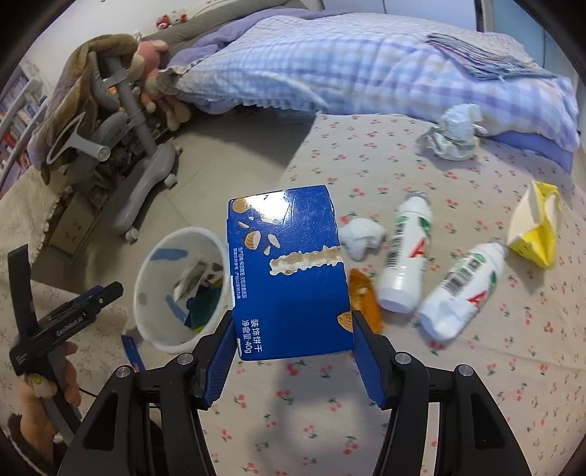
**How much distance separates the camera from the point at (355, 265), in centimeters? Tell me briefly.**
The range from the camera to the point at (355, 265) is 20.8 cm.

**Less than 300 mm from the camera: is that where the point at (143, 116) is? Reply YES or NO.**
NO

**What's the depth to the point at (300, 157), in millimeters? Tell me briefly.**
The distance between the lens and the point at (300, 157) is 311 mm.

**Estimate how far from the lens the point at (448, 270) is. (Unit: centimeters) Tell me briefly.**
The camera sees the point at (448, 270) at a depth of 17.8 cm.

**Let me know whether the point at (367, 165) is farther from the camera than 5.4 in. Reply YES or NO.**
YES

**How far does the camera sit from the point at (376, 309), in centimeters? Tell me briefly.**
The point at (376, 309) is at a depth of 17.3 cm.

